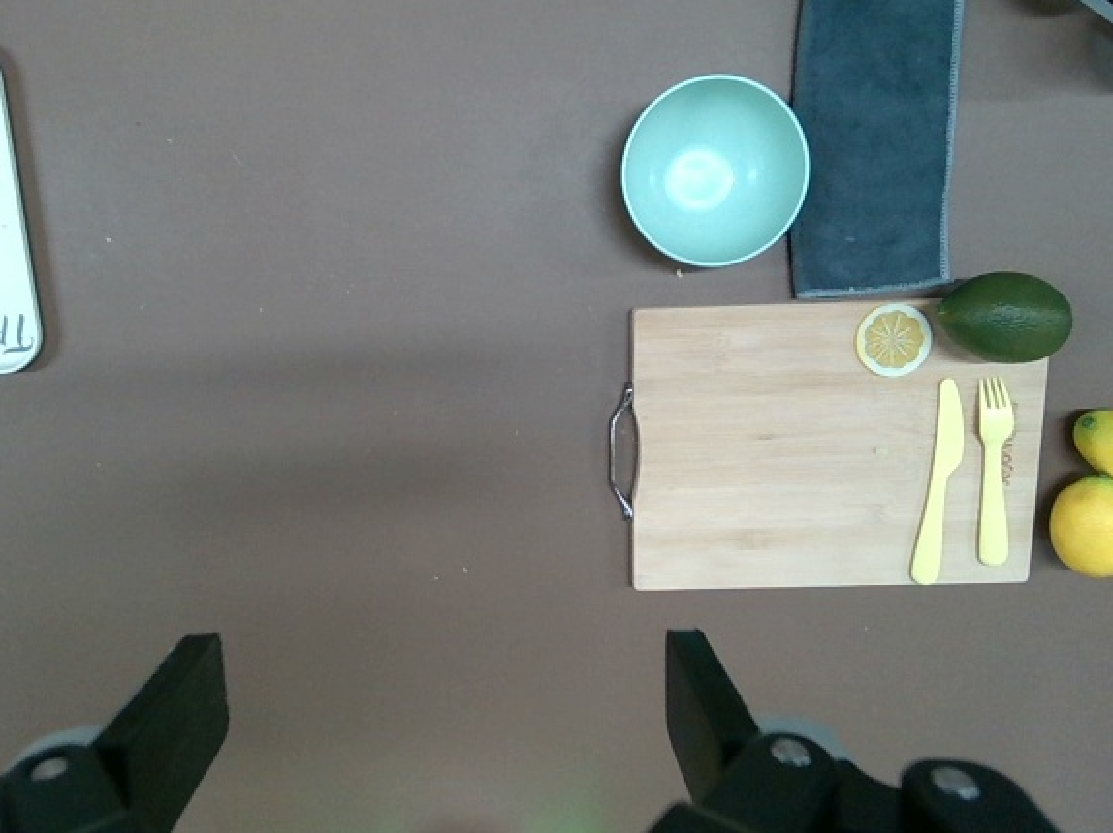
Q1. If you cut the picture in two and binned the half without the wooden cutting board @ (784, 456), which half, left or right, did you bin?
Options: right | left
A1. left

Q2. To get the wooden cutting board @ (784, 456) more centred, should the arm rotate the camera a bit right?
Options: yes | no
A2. yes

